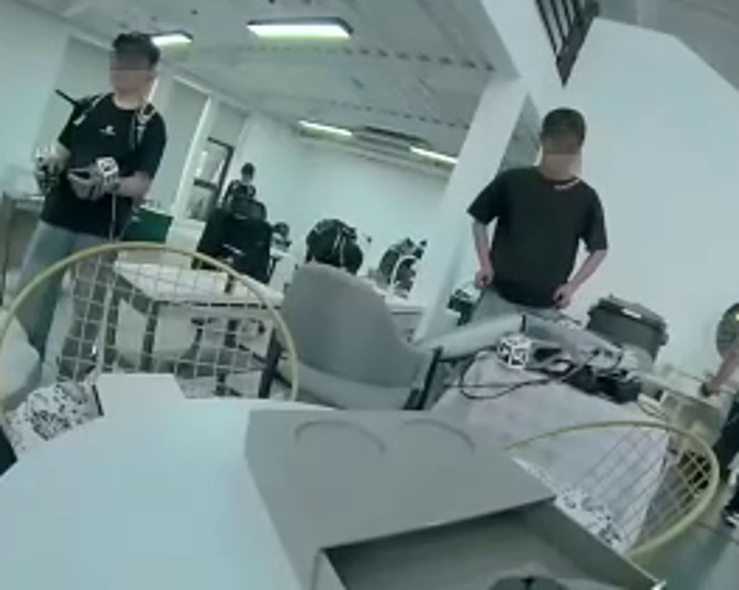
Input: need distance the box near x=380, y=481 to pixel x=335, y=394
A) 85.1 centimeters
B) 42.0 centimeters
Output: A)
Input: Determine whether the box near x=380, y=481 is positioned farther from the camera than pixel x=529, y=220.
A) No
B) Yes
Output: A)
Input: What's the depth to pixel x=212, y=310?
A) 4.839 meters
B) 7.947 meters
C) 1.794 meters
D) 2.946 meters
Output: C)
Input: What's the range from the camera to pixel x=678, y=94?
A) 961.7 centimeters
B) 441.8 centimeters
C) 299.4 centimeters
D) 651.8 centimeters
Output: C)
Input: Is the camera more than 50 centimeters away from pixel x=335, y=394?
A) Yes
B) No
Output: A)
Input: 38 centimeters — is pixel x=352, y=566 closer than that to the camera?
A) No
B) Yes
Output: B)
